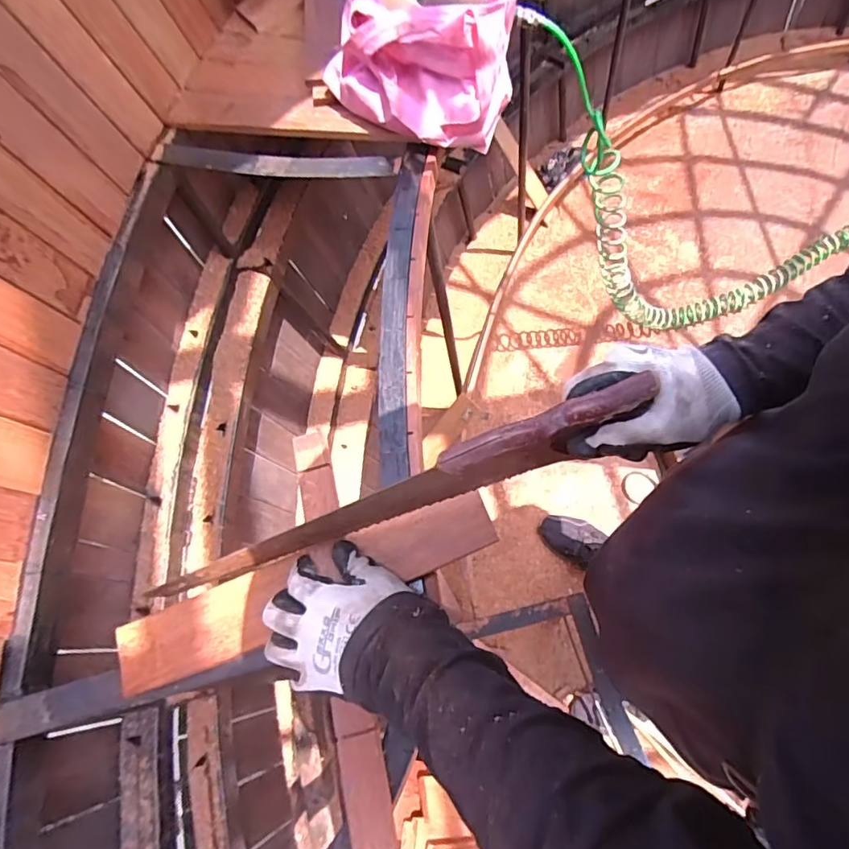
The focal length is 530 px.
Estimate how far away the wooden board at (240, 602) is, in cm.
46.9
